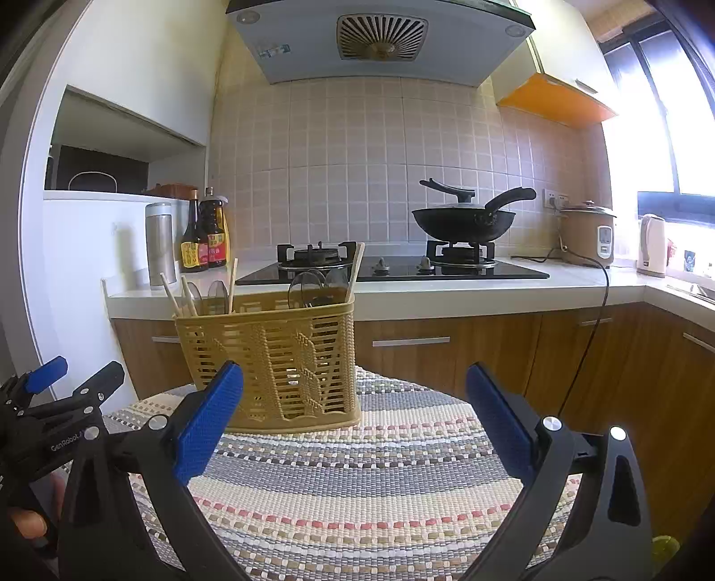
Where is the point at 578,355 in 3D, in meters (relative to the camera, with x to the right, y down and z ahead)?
(0.552, 0.162, 0.504)

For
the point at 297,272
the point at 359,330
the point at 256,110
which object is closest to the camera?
the point at 359,330

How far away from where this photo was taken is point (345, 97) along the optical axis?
2.920 feet

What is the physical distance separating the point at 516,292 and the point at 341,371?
1.227 ft

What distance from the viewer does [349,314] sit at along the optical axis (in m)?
0.249

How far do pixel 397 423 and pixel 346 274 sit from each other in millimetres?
400

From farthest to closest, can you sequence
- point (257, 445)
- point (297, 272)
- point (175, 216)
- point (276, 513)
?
point (175, 216) > point (297, 272) > point (257, 445) > point (276, 513)

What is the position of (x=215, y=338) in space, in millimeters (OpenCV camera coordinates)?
(-135, 45, 236)

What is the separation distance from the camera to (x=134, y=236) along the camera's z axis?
556 mm

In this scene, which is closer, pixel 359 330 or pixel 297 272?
pixel 359 330

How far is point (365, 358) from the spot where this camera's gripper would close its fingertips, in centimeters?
36.7

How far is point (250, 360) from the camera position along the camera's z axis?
0.244m

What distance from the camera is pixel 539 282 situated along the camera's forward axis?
0.497 metres

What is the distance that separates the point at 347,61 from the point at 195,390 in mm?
1139

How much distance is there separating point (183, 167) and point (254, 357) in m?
1.086

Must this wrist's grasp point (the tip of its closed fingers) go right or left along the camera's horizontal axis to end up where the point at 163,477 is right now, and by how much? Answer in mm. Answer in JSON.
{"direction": "left", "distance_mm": 49}

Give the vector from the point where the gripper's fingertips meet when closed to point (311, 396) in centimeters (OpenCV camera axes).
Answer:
(-4.7, 7.2, 13.5)

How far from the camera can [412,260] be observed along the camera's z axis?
809 millimetres

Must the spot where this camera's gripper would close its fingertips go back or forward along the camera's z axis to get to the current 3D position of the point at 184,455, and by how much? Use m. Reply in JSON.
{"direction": "back", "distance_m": 0.071}

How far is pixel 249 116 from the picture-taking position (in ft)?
2.939

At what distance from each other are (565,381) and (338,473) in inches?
24.99

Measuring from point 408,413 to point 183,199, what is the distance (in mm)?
1012

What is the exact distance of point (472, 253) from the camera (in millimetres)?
699

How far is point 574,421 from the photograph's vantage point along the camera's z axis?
54.9 centimetres

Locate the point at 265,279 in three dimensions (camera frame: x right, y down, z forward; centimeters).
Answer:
(-19.1, -2.5, 56.0)

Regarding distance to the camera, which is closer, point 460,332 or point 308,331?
point 308,331

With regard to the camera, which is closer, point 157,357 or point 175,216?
point 157,357
